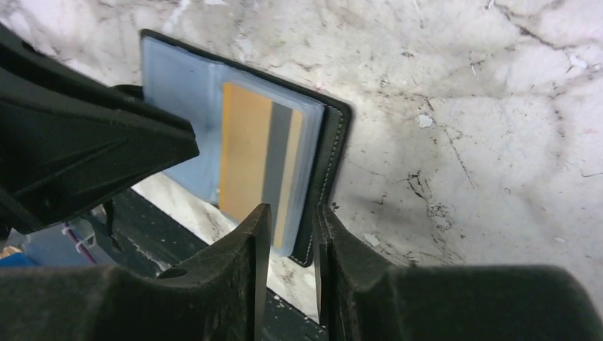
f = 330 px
The point at 307,270 has a depth from the camera of 0.204 metres.
Seen from the camera, the point at 204,136 lies at a depth of 0.203 metres.
Comparing the point at 208,243 and the point at 69,165, the smaller distance from the camera belongs to the point at 69,165.
Of the point at 412,52 and the point at 179,181, the lower depth value goes to the point at 412,52.
A string stretched from the point at 307,270 to the point at 208,243 would measure 0.096 metres.
Along the camera's viewing axis, the point at 493,12 is 0.107 metres out.
